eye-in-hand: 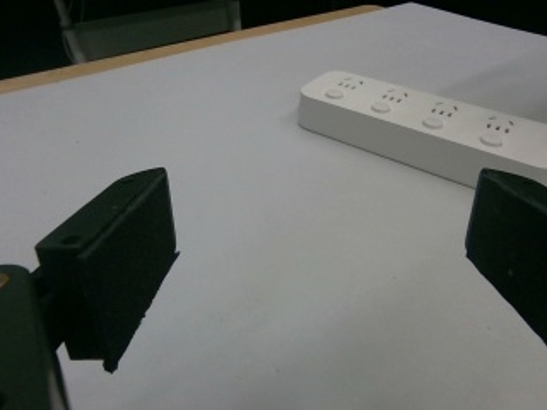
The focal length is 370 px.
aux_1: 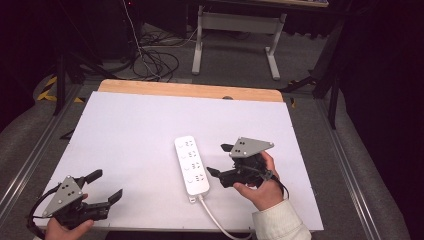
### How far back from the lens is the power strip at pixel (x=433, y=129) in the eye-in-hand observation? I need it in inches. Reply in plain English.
The power strip at pixel (x=433, y=129) in the eye-in-hand observation sits about 10.5 in away.

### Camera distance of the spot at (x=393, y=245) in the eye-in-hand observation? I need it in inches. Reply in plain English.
Somewhere near 8.8 in.

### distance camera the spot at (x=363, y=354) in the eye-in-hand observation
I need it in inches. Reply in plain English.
Approximately 6.8 in.

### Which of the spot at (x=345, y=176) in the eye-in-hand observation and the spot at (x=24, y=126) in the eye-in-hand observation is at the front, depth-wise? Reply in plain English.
Going with the spot at (x=345, y=176) in the eye-in-hand observation.

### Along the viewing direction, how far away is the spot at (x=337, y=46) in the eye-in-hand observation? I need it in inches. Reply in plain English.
19.9 in or so.

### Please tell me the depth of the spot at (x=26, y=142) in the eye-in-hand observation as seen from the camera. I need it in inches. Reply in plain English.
Maybe 13.0 in.

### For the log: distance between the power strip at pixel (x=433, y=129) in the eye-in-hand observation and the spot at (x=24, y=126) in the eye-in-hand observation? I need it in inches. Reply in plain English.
Around 14.0 in.

